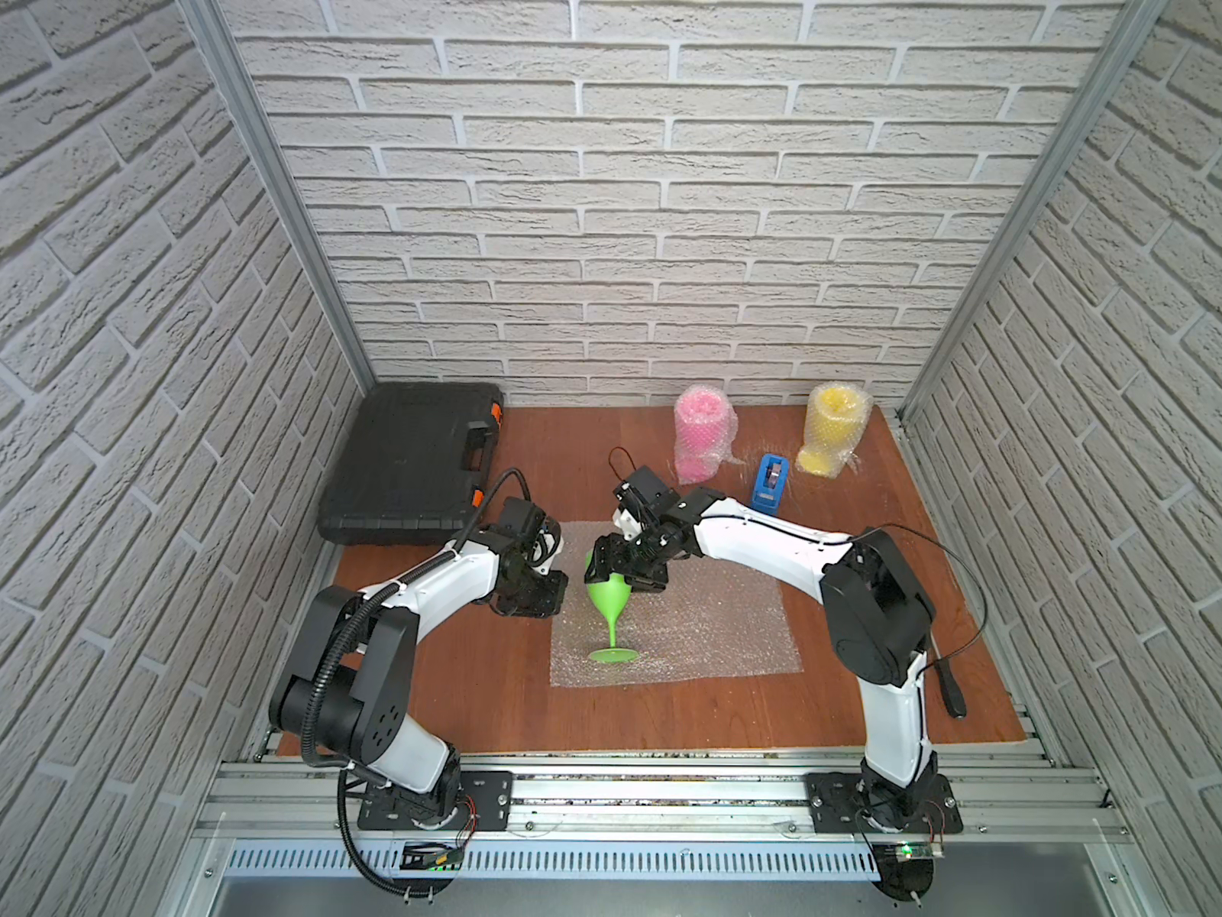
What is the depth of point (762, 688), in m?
0.86
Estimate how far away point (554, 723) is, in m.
0.83
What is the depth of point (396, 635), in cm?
45.7
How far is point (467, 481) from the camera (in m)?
1.01
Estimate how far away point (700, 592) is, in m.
0.95
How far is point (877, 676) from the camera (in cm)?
52.1
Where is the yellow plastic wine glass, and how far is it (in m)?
(832, 426), 0.992 m
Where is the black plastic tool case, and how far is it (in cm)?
(409, 467), 103.0 cm
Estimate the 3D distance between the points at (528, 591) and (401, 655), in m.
0.33
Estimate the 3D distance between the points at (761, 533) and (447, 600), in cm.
34.0
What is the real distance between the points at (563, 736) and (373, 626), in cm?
43.0
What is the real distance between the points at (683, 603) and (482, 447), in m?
0.50
